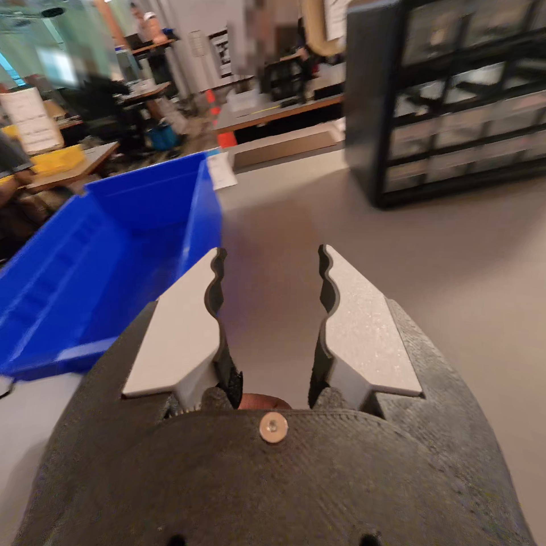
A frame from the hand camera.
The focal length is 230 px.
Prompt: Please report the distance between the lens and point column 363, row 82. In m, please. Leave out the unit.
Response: 0.28

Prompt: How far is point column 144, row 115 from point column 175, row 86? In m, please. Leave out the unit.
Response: 1.43

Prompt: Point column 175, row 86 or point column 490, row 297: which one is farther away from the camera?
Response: point column 175, row 86

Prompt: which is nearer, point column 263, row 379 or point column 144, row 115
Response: point column 263, row 379

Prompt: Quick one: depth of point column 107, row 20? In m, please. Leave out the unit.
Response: 4.19

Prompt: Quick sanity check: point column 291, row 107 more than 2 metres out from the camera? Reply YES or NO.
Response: NO

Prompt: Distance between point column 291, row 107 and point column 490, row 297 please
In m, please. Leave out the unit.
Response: 1.75

